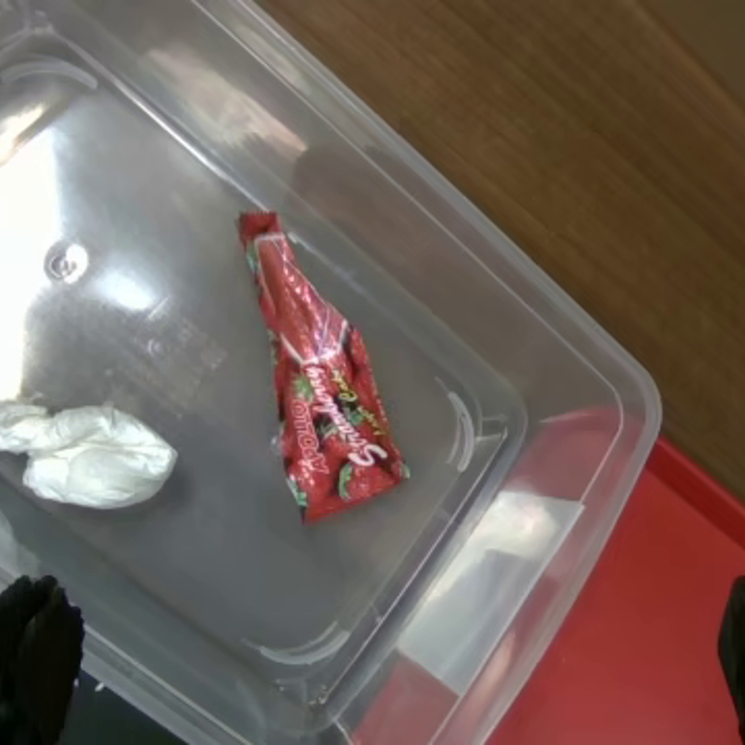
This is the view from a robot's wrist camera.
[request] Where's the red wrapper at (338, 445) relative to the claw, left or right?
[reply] Looks like left.
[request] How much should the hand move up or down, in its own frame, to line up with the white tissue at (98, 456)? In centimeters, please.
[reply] In the end effector's frame, the vertical correction needed to align with the white tissue at (98, 456) is 6.3 cm down.
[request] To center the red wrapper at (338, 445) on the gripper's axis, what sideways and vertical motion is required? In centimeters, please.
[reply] The in-plane displacement from the gripper axis to the red wrapper at (338, 445) amounts to 2.8 cm left and 8.6 cm down.
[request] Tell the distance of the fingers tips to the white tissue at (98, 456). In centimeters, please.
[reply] The fingertips are 18.8 cm from the white tissue at (98, 456).
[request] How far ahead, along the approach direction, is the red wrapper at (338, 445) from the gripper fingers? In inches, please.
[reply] Roughly 7.1 in.
